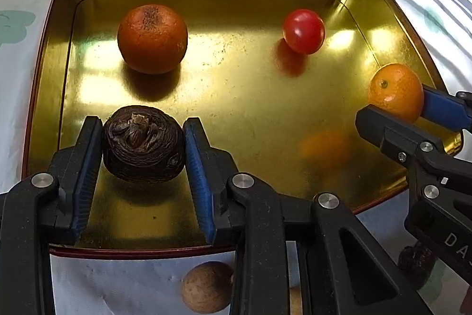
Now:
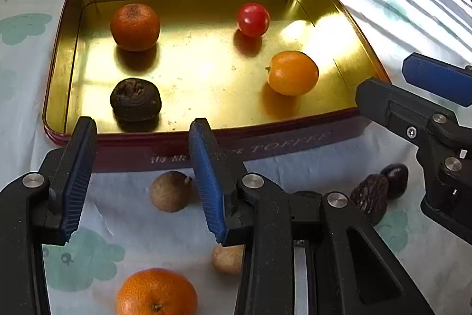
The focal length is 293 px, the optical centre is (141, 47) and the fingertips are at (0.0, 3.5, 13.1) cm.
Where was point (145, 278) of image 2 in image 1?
out of view
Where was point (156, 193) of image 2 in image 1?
[191, 297]
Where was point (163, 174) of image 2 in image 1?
[199, 268]
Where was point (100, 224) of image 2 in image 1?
out of view
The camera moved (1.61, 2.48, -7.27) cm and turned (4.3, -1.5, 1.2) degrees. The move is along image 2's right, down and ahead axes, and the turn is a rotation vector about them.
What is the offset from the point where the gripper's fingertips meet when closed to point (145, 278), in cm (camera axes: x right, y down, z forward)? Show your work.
Match in image 1: out of view, so can't triangulate
Depth ≈ 11.1 cm
Right of the camera ≈ 0.2 cm
Down from the camera ≈ 11.3 cm
From the fingertips = (right, down, depth) - fingertips = (0.2, 11.3, 11.1) - (0.0, 3.5, 13.1) = (0.2, 7.8, -2.0) cm
Is that point where the fingertips would close? no
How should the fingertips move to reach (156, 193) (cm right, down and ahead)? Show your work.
Match in image 1: (191, 297)
Lens distortion: too large to triangulate
Depth ≈ 15.1 cm
Right of the camera ≈ 0.9 cm
Down from the camera ≈ 8.3 cm
From the fingertips = (right, down, depth) - fingertips = (0.9, 8.3, 15.1) - (0.0, 3.5, 13.1) = (0.9, 4.8, 2.0) cm
Is that point where the fingertips would close? no
